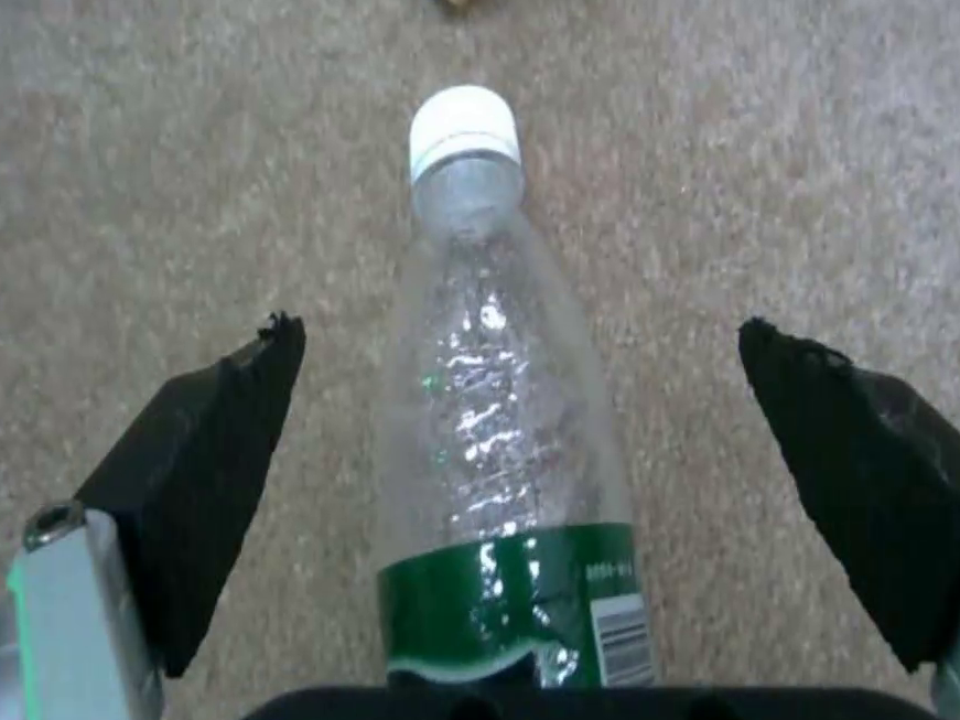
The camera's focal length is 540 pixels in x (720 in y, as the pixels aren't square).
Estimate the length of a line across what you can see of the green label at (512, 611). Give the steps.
Real size: about 5.2 cm
Edges: (382, 621), (642, 602)
Apparent size = sqrt((642 - 382)^2 + (621 - 602)^2) = 261 px
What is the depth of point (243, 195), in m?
0.167
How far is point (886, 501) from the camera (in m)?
0.083
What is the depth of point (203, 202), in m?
0.166
